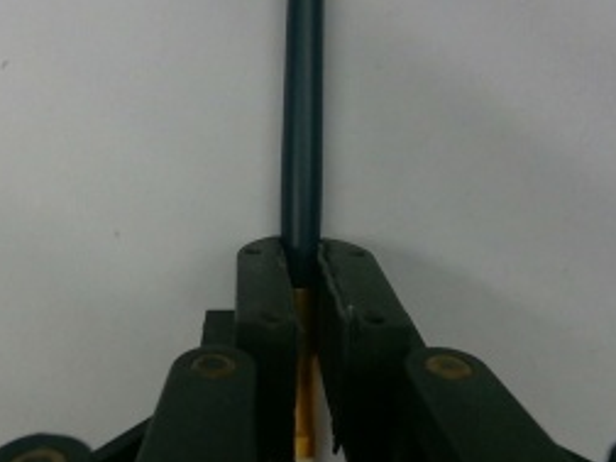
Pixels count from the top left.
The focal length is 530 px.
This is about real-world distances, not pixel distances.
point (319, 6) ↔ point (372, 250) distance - 48 mm
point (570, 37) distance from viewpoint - 109 mm
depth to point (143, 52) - 106 mm
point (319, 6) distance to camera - 102 mm
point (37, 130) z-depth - 106 mm
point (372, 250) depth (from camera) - 110 mm
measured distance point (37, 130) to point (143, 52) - 27 mm
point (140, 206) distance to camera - 108 mm
